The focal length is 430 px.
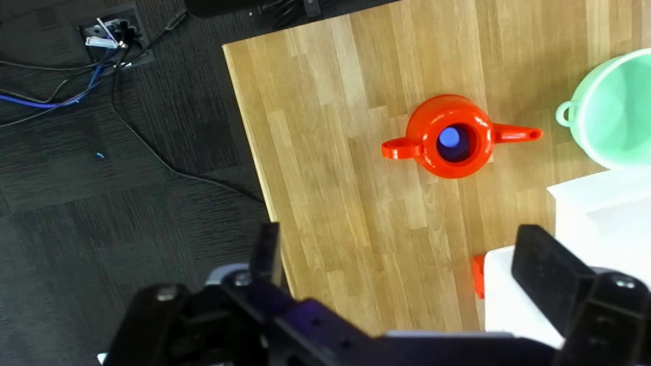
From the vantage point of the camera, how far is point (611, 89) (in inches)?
24.06

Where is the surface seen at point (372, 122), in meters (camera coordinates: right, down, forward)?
(0.069, -0.088, 0.629)

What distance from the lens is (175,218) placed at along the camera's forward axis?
151.3 cm

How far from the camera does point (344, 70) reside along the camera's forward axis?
609 mm

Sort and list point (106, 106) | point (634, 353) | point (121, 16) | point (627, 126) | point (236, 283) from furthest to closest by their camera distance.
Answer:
point (106, 106)
point (121, 16)
point (627, 126)
point (236, 283)
point (634, 353)

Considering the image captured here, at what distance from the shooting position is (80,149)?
4.768 feet

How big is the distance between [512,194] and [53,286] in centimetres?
168.5

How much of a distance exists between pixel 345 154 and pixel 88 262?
4.441ft

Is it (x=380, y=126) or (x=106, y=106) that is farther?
(x=106, y=106)

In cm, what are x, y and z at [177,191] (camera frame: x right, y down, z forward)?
(-51.3, 3.1, 148.1)

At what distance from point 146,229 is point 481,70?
4.283 feet

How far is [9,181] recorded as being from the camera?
1.504 meters

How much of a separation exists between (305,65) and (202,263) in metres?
1.141

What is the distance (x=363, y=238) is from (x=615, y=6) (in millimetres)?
468

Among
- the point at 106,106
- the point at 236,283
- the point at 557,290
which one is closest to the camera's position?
the point at 236,283

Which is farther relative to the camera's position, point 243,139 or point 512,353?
point 243,139

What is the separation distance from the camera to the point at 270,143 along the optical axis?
0.644 m

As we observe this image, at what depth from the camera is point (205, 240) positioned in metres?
1.533

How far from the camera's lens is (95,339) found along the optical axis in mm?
1694

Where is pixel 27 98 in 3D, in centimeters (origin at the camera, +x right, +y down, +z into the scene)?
(-98.6, -28.1, 140.9)

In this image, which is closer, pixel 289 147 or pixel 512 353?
pixel 512 353

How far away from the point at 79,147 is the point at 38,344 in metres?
0.876

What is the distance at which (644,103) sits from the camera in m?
0.609
